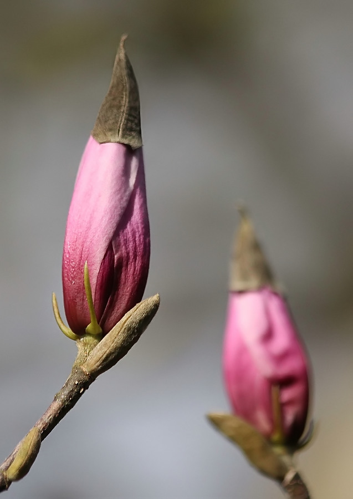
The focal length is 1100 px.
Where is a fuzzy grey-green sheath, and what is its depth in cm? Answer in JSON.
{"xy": [119, 106], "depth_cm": 28.4}
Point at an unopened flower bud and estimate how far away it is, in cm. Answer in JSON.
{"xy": [108, 216], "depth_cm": 28.4}
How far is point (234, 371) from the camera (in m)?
0.262
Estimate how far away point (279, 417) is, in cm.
26.0
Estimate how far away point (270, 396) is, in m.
0.260
